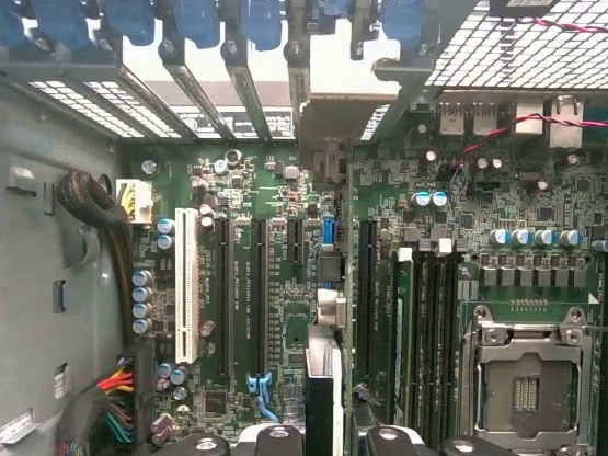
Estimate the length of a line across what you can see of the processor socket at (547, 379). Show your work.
Physical size ≈ 7.2 cm
Edges: (470, 378), (590, 381)
Size in pixels = sqrt((590 - 470)^2 + (381 - 378)^2) = 120 px
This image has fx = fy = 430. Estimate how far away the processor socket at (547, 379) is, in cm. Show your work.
Depth = focal length * physical size / size in pixels = 430 * 7.2 / 120 = 25.8 cm
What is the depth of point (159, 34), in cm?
13.4
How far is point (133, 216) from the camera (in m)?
0.23
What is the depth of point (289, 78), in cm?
15.0
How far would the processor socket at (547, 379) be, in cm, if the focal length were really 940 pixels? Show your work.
Depth = focal length * physical size / size in pixels = 940 * 7.2 / 120 = 56.4 cm
